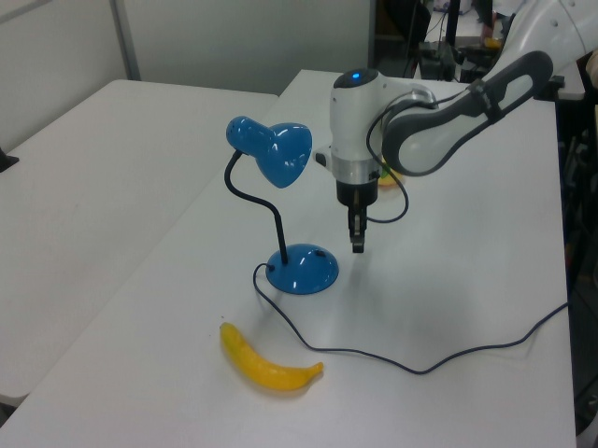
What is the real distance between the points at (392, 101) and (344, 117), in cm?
8.0
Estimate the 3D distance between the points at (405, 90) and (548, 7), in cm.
22.4
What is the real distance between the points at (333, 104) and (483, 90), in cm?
22.7
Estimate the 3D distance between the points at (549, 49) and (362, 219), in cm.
39.6
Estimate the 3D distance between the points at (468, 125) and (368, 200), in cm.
23.7
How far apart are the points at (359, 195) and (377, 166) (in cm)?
6.1
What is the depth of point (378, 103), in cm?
88.3
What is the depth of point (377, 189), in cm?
99.1
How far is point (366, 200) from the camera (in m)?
0.98
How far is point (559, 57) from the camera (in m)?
0.79
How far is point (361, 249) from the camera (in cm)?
107.8
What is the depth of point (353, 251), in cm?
109.2
